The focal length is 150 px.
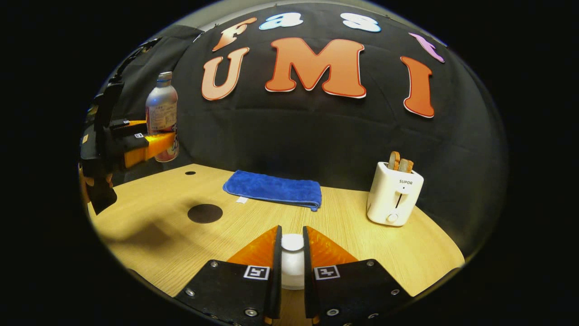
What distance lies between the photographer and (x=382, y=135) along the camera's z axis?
42.5 cm

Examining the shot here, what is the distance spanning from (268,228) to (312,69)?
573 mm

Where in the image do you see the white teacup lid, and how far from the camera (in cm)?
(292, 243), 12.0 cm

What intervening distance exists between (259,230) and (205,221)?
0.436 feet

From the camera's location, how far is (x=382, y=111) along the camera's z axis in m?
0.392

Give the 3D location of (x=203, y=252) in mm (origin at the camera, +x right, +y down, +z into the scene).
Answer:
(-156, 175, 180)

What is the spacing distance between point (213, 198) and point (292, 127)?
382 millimetres

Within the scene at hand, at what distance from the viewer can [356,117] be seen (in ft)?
1.414

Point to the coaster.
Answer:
(204, 213)

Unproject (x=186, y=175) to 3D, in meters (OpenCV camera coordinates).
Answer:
(-0.475, 0.044, 0.531)

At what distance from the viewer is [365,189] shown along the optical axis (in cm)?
53.0

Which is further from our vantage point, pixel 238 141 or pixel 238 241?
pixel 238 141

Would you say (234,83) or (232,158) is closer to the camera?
(234,83)

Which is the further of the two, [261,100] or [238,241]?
[261,100]

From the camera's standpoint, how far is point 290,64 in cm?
40.7

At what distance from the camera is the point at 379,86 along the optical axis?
35.7 cm

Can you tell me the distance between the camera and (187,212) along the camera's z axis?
0.286 m

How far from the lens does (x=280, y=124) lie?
1.679 feet

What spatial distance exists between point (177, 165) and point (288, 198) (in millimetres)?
715
